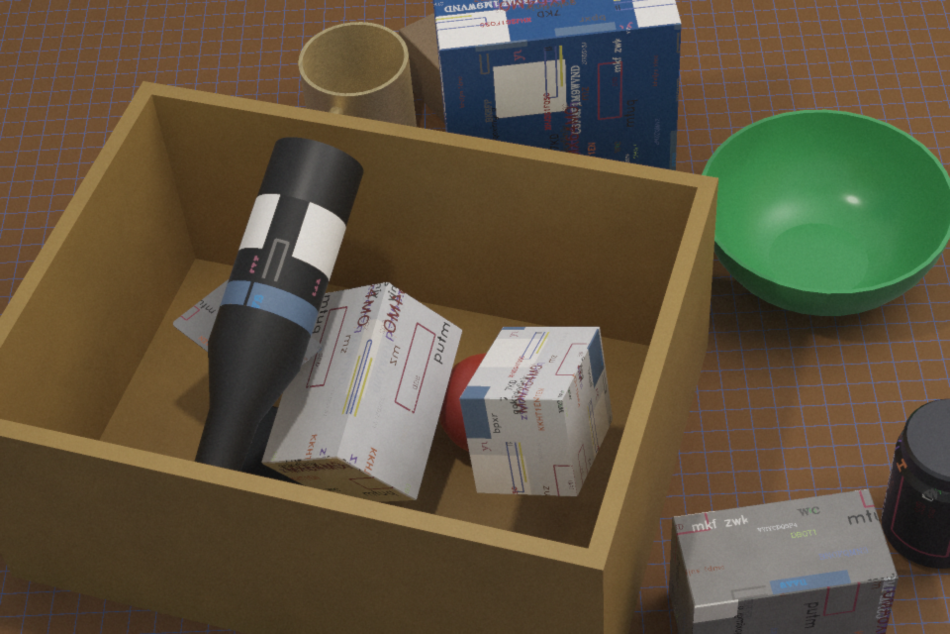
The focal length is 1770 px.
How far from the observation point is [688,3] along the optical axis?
1.494 meters

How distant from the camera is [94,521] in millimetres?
1072

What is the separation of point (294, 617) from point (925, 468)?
1.291ft

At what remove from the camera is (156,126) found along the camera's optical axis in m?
1.225

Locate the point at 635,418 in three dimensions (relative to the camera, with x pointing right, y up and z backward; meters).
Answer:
(0.091, -0.058, -1.007)

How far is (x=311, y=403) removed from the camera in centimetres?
113.1

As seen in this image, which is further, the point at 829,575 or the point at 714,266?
the point at 714,266

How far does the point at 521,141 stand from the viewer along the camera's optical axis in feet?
3.947

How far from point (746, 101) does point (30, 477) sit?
658 millimetres

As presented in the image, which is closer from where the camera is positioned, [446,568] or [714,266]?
[446,568]

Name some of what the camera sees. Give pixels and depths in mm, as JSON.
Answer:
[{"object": "bowl", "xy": [828, 211], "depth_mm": 1322}]

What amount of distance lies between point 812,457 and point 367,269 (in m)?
0.344

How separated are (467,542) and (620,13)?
1.250ft

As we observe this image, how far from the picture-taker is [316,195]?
3.638 ft

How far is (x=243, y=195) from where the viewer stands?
49.63 inches

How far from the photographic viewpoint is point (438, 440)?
1212 mm

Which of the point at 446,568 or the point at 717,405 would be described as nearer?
the point at 446,568

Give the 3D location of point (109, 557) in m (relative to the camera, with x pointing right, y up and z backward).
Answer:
(-0.227, -0.149, -1.102)
